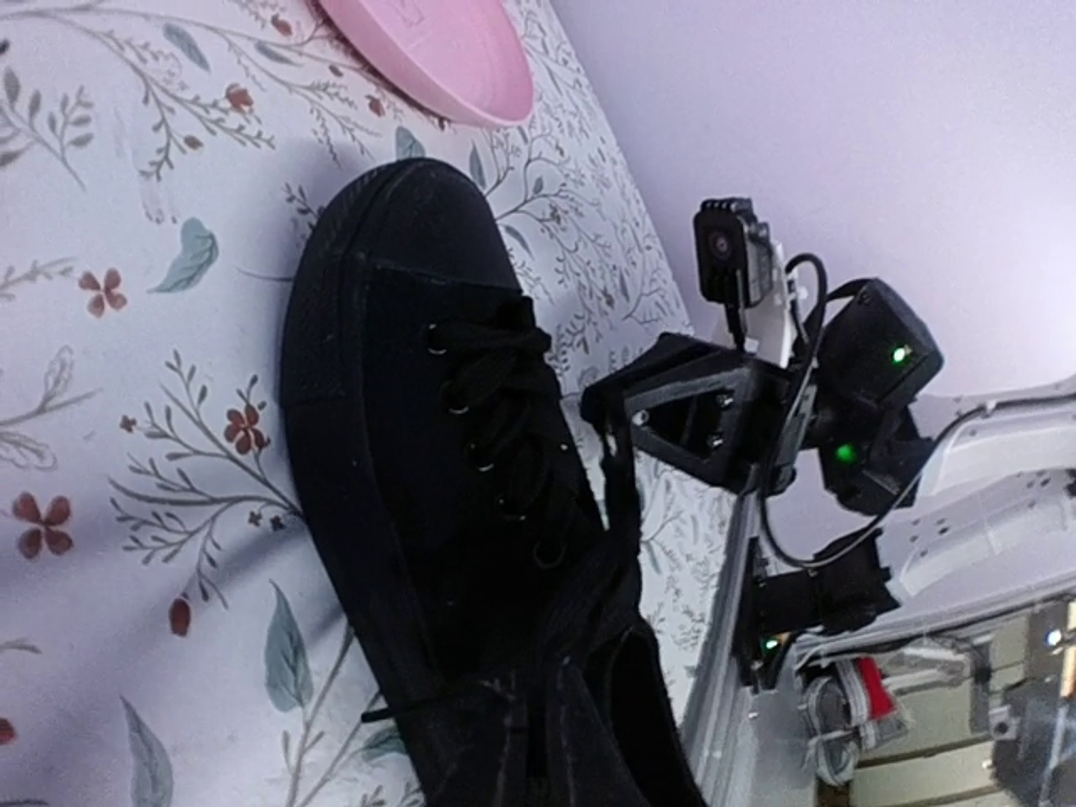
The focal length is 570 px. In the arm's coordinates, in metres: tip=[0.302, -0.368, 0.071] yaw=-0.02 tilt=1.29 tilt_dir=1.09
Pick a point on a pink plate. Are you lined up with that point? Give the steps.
Pink plate: at (454, 54)
Going straight down, the gripper lands at: (308, 683)
Error right in the image: about -0.002 m
Error up in the image: about 0.320 m
Image right, in the arm's axes = (cos(yaw), sin(yaw)) = (cos(-0.02), sin(-0.02)) = (1.000, -0.020)
Image up, in the arm's axes = (-sin(yaw), cos(yaw)) = (0.020, 1.000)
Move = error right * image right + error up * image up = -0.002 * (1.000, -0.020) + 0.320 * (0.020, 1.000) = (0.004, 0.320) m
Goal = tip + move = (0.302, -0.368) + (0.004, 0.320) = (0.306, -0.048) m
Distance to move = sqrt(0.004^2 + 0.320^2) = 0.320 m
Lined up (within 0.02 m)? 0.320 >= 0.02, so no
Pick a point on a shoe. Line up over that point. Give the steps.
Shoe: at (488, 589)
Going straight down, the gripper lands at: (308, 683)
Error right in the image: about 0.024 m
Error up in the image: about 0.027 m
Image right, in the arm's axes = (cos(yaw), sin(yaw)) = (cos(-0.02), sin(-0.02)) = (1.000, -0.020)
Image up, in the arm's axes = (-sin(yaw), cos(yaw)) = (0.020, 1.000)
Move = error right * image right + error up * image up = 0.024 * (1.000, -0.020) + 0.027 * (0.020, 1.000) = (0.025, 0.027) m
Goal = tip + move = (0.302, -0.368) + (0.025, 0.027) = (0.327, -0.341) m
Distance to move = sqrt(0.025^2 + 0.027^2) = 0.037 m
Lined up before the move (within 0.02 m)? 0.037 >= 0.02, so no
